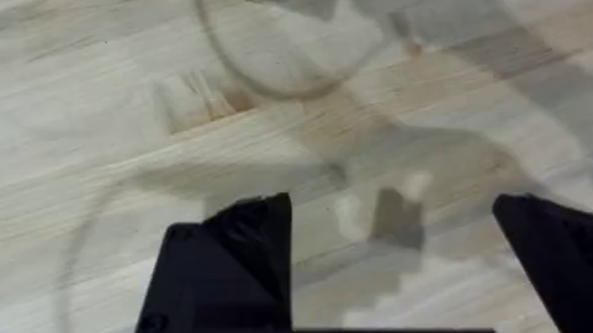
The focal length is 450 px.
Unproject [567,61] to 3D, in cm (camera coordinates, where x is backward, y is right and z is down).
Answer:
(-44.0, 26.4, -10.2)

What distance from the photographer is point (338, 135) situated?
399mm

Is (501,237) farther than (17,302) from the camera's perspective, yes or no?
Yes

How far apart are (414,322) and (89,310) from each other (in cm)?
27.5

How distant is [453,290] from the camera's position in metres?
0.405

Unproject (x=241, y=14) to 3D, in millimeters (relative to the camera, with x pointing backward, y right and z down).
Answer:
(-394, -48, -133)

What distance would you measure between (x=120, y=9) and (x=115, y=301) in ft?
0.793

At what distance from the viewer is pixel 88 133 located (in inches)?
14.42

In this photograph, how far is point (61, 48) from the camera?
36.8 centimetres

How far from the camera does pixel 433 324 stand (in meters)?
0.400

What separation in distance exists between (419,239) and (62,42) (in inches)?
13.72

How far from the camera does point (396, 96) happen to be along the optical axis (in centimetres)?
41.0

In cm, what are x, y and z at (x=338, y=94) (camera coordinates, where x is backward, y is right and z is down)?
(-40.2, 3.7, -6.4)

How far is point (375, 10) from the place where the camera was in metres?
0.413

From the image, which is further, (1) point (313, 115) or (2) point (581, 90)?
(2) point (581, 90)

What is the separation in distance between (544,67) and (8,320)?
20.43 inches

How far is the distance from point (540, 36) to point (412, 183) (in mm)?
194

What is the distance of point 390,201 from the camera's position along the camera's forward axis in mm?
402

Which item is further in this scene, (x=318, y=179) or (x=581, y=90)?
(x=581, y=90)

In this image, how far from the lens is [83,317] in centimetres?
35.5

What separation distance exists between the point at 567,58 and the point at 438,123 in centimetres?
15.1
